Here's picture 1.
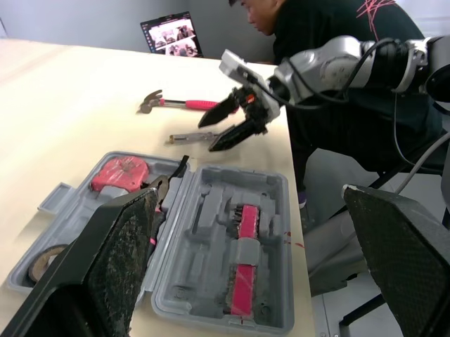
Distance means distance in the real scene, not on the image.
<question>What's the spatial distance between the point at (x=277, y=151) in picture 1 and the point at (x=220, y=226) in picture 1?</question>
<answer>~0.168m.</answer>
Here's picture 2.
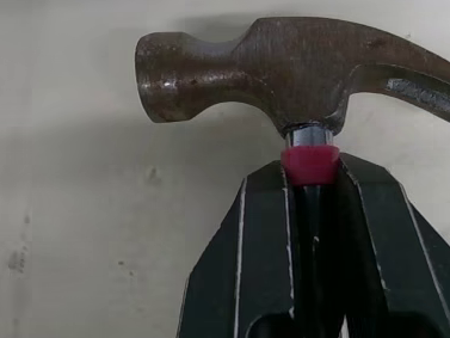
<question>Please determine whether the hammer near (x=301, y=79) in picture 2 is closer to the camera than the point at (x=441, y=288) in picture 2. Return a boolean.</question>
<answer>False</answer>
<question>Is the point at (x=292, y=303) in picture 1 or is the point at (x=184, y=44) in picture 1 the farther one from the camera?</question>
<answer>The point at (x=184, y=44) in picture 1.</answer>
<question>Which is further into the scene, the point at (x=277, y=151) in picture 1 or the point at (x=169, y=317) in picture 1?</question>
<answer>The point at (x=277, y=151) in picture 1.</answer>
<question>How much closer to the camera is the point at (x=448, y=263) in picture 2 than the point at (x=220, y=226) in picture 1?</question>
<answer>0.224m.</answer>
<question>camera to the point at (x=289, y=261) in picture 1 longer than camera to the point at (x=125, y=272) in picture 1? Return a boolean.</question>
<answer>True</answer>
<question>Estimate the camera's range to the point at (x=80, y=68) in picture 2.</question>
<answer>~0.124m.</answer>
